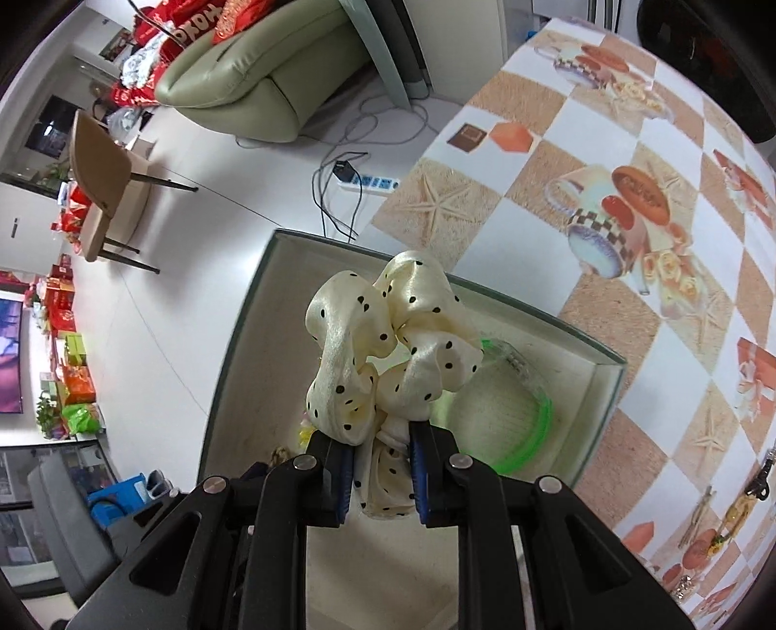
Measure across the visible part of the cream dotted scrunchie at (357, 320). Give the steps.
True span ≈ 6.3 cm
Edge pixels: (315, 426), (478, 334)
Apparent span = √((478 − 315)² + (426 − 334)²) = 187 px
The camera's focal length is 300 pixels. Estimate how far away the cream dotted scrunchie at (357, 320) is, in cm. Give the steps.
Distance from the camera = focal length × true span ÷ apparent span = 300 × 6.3 ÷ 187 = 10.1 cm
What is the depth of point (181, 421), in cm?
105.4
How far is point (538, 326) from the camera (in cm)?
13.5
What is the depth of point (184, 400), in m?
1.046
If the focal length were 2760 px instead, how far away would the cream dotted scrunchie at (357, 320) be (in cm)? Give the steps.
Distance from the camera = focal length × true span ÷ apparent span = 2760 × 6.3 ÷ 187 = 93.0 cm
